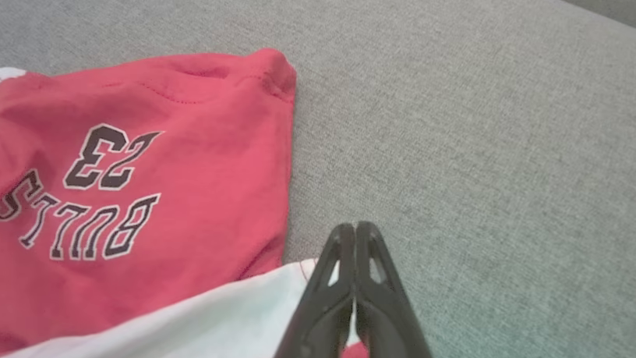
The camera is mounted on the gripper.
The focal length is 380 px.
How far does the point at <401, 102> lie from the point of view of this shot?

approx. 18.1 centimeters

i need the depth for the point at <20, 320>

approx. 11.3 centimeters

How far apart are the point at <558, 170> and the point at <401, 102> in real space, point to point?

approx. 7.5 centimeters

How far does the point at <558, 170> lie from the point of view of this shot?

approx. 15.6 centimeters

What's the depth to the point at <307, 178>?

approx. 16.3 centimeters

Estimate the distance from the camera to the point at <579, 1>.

approx. 32.2 centimeters

